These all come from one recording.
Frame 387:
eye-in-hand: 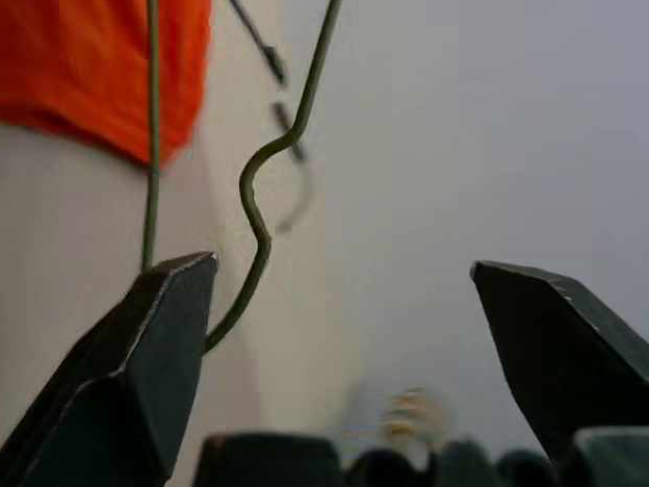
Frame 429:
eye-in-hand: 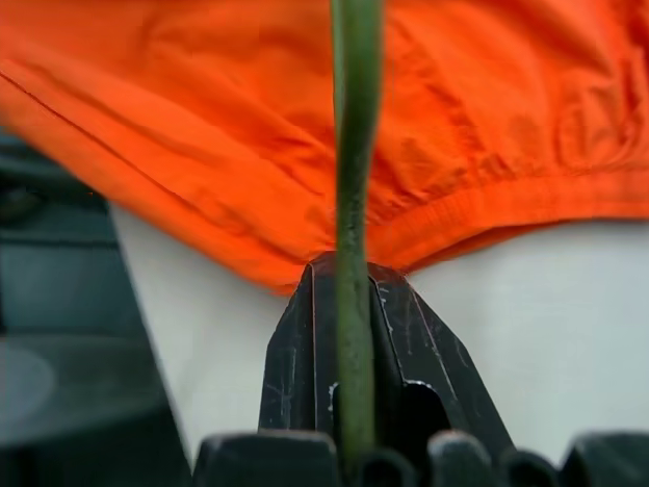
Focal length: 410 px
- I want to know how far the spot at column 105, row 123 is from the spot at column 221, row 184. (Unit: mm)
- Roughly 64 mm.
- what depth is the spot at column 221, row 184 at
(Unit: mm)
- Close to 177 mm.
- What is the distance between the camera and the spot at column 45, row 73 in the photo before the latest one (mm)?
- Maybe 232 mm.
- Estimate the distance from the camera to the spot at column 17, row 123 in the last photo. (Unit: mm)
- About 182 mm.
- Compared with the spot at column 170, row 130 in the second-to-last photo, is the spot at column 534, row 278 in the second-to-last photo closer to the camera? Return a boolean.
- true
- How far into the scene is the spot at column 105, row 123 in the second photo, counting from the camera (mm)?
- I'd estimate 186 mm.
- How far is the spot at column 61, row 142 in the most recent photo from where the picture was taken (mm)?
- 182 mm.
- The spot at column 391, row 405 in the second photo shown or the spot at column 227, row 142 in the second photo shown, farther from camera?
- The more distant is the spot at column 227, row 142 in the second photo shown.
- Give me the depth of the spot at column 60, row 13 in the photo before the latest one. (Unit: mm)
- Around 238 mm.
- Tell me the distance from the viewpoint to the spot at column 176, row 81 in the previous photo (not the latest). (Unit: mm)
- The camera is 363 mm from the spot at column 176, row 81 in the previous photo (not the latest).
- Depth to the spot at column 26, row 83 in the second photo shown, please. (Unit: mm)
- Depth: 187 mm.
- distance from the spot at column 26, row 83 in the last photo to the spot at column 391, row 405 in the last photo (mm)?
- ~218 mm
